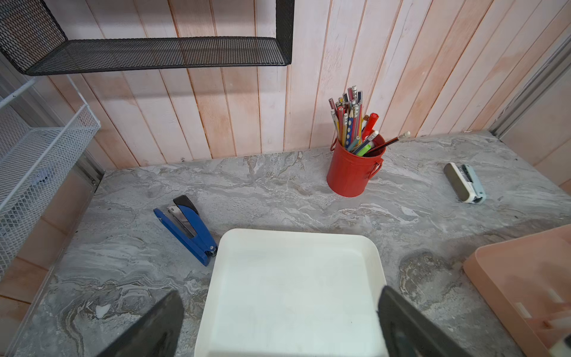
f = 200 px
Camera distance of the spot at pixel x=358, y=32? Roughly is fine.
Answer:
40 cm
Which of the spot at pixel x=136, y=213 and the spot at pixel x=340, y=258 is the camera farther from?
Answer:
the spot at pixel x=136, y=213
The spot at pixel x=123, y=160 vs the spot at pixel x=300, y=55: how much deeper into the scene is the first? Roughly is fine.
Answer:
9 cm
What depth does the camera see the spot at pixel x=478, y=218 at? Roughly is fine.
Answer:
42 cm
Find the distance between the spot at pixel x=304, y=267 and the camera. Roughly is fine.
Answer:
35 cm
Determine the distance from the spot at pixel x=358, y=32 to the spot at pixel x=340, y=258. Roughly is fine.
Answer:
41 cm
